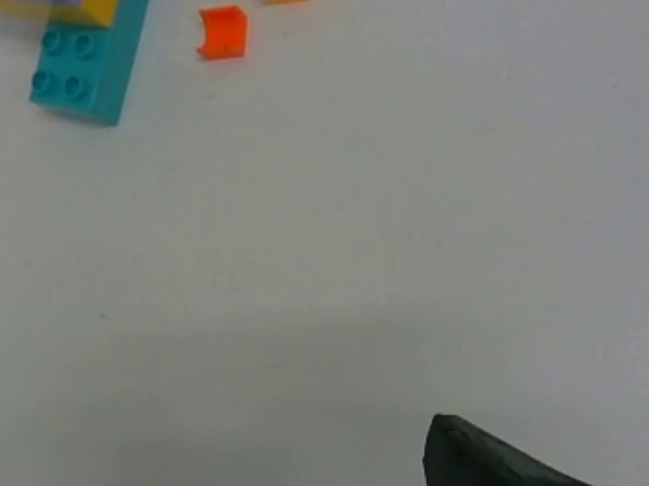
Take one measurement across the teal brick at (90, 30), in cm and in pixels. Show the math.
Real span ≈ 3.3 cm
Opposite edges: (55, 21), (136, 42)
Apparent span = √((136 - 55)² + (42 - 21)²) = 84 px
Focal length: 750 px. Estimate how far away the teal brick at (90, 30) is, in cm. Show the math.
Depth = focal length × real span / apparent span = 750 × 3.3 / 84 = 29.5 cm
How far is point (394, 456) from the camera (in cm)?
25.0
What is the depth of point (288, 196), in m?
0.268
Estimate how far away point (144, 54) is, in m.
0.296
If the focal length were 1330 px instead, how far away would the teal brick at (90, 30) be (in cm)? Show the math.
Depth = focal length × real span / apparent span = 1330 × 3.3 / 84 = 52.2 cm
